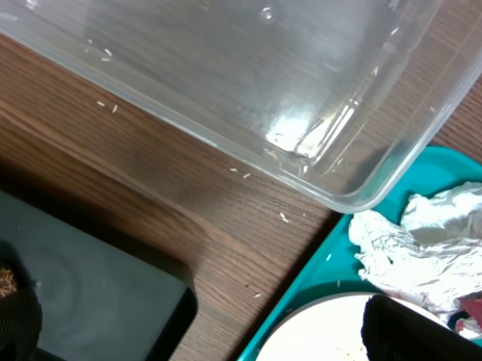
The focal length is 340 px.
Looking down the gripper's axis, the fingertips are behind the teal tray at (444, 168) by 6.9 inches.
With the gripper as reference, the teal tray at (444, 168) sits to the right.
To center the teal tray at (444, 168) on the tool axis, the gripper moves 7.5 inches right and 1.2 inches down.
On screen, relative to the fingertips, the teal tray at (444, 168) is higher.
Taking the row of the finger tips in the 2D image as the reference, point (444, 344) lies below it.
